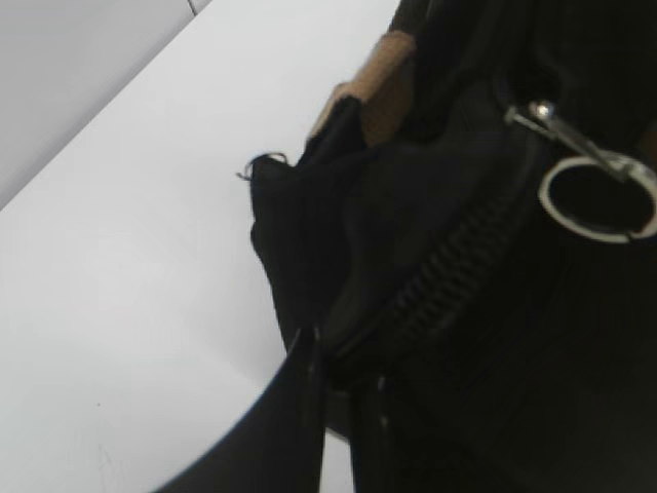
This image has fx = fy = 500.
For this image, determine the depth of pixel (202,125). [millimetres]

398 mm from the camera.

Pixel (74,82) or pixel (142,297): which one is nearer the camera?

Closer: pixel (142,297)

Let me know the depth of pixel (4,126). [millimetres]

Maybe 408 mm.

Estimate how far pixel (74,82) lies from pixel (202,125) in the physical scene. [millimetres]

Around 135 mm.

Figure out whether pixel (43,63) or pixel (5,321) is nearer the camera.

That's pixel (5,321).

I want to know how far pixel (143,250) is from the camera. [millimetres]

It's 345 mm away.

